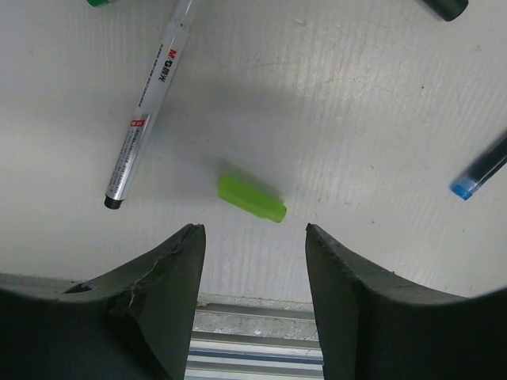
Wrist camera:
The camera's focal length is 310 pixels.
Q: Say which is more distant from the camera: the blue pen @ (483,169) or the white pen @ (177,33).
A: the blue pen
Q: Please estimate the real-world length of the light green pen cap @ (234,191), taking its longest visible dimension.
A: 1.6 inches
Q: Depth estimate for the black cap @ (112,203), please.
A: 6.6 inches
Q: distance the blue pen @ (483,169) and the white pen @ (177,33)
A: 6.9 inches
